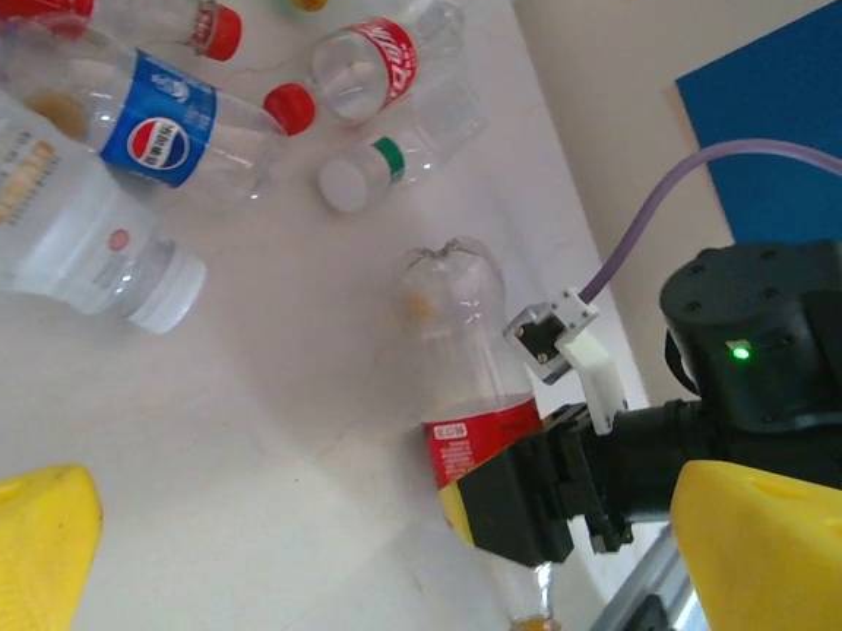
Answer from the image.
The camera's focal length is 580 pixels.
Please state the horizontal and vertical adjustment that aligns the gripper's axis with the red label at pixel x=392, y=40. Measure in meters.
To line the gripper up with the red label at pixel x=392, y=40 in its own frame, it should move 0.008 meters right and 0.050 meters up.

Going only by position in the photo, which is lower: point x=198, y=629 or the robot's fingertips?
Point x=198, y=629 is lower in the photo.

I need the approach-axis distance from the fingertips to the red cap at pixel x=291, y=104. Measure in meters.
0.288 meters.

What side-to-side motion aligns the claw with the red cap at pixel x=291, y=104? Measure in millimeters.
About 54 millimeters left.

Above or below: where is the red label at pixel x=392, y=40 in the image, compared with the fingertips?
The red label at pixel x=392, y=40 appears above the fingertips in the image.

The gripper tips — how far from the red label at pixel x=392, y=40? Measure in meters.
The fingertips are 0.368 meters from the red label at pixel x=392, y=40.

